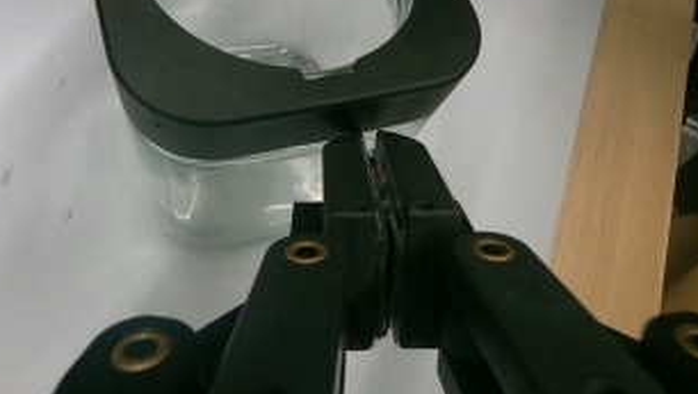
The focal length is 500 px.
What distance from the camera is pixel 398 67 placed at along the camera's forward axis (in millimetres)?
84

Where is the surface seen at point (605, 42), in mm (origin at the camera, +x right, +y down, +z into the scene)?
(129, -78, 250)

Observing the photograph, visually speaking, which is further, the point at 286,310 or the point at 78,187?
the point at 78,187

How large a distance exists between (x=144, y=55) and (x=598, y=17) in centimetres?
24.6

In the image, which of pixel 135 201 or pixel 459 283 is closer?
pixel 459 283

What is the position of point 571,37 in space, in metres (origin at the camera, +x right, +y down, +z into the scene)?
(0.108, -0.078, 0.242)

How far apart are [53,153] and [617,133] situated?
230mm

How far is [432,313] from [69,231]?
0.386ft

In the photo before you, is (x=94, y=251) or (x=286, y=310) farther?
(x=94, y=251)

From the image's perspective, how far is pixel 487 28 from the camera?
228mm

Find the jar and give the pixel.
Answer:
(290, 46)

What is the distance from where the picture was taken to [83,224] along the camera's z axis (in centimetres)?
14.8

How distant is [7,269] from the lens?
5.42 inches

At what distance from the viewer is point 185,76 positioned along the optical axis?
8.1cm

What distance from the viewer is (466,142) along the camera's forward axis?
0.200 meters

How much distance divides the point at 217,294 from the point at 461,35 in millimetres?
104

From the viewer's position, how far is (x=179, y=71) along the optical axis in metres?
0.081

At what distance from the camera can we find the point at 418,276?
8.1cm
